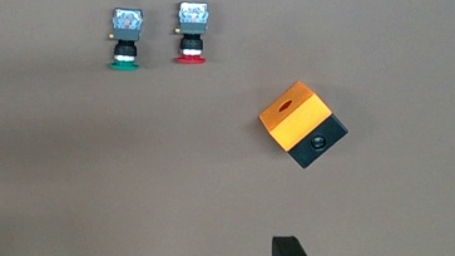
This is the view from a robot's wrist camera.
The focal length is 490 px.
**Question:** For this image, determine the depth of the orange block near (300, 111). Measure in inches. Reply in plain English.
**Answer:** 22.7 inches, roughly.

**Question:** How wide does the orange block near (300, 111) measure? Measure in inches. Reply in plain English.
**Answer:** Just about 2.7 inches.

